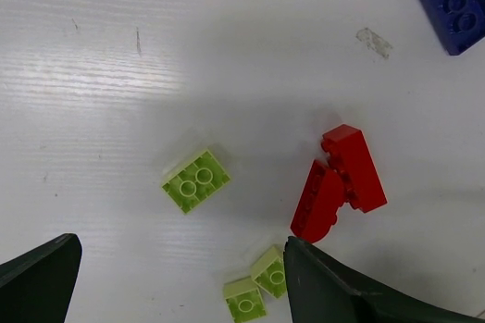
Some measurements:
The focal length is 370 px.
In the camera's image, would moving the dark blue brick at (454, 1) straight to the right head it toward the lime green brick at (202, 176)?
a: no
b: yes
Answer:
a
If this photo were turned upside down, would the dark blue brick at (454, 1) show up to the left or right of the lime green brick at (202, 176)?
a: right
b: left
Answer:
b
